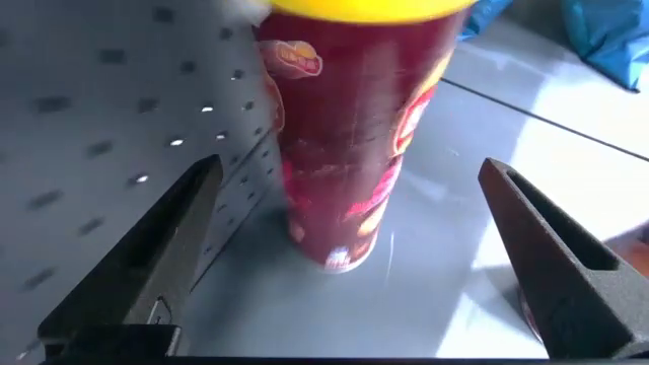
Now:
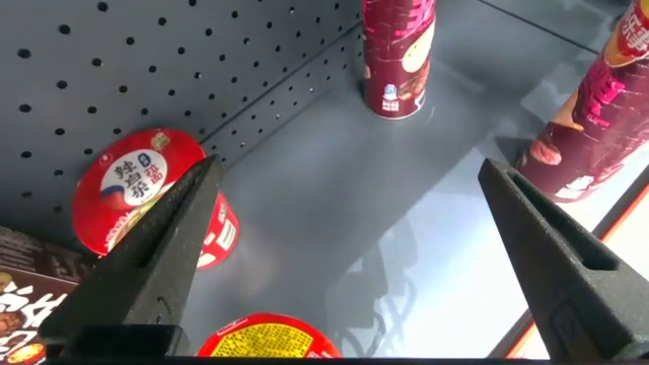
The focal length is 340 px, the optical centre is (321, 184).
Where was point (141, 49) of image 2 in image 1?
out of view
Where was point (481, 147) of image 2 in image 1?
[470, 290]
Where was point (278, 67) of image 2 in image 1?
hidden
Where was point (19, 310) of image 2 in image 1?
out of view
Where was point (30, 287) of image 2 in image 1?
out of view
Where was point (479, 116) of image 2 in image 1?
[453, 238]
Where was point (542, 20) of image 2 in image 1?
[479, 84]
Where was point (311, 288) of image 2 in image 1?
out of view
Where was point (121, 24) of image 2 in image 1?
out of view
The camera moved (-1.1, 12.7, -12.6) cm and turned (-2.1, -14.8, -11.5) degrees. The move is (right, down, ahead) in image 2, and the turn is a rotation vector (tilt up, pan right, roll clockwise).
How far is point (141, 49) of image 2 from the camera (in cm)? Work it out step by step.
Same point in image 1: out of view, so can't triangulate
Depth ≈ 22.8 cm
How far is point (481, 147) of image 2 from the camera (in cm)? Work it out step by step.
Same point in image 1: (470, 290)
Lens distortion: small
Corrected for the turn = (470, 290) rotated by (2.1, 14.8, 11.5) degrees = (559, 333)
Shift in y = 333 − 147 = 186 px
Pixels from centre = 333 − 184 = 149 px
Depth = (focal length × move down − pixels from centre × move ahead) ÷ shift = (340 × 12.7 − 149 × (-12.6)) ÷ 186 = (4318 − (-1877.4)) ÷ 186 = 6195.4 ÷ 186 = 33.3 cm
